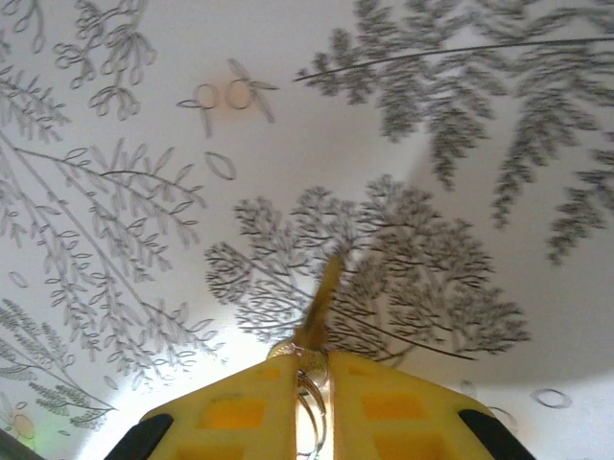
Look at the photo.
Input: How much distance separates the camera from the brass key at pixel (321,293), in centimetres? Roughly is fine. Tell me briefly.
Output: The depth is 9 centimeters.
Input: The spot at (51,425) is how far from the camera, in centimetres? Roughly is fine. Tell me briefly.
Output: Maybe 14 centimeters.
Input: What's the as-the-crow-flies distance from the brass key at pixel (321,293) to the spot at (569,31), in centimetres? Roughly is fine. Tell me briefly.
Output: It comes to 7 centimeters.
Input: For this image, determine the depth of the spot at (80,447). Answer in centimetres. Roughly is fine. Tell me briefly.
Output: Looks like 13 centimeters.
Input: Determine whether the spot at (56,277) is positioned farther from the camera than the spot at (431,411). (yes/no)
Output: Yes.
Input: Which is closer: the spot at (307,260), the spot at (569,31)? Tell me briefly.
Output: The spot at (569,31) is closer.
